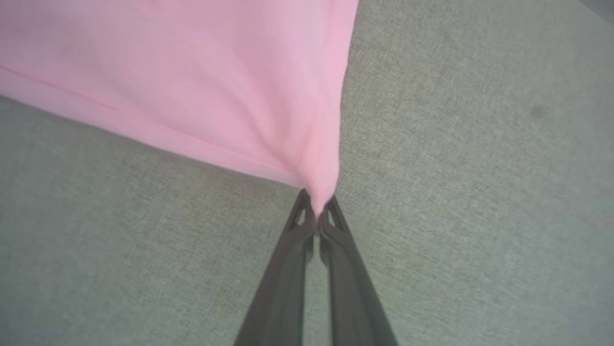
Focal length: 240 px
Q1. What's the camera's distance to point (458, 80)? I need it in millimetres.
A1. 155

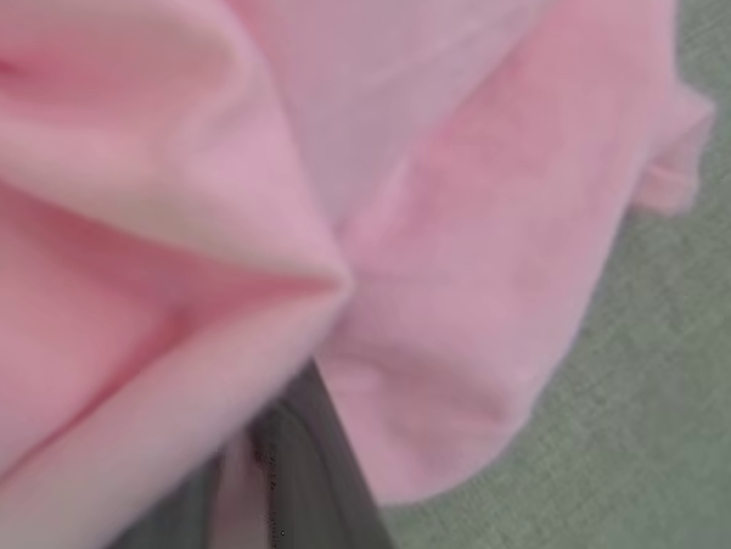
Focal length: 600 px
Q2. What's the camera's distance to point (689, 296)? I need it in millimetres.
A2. 137

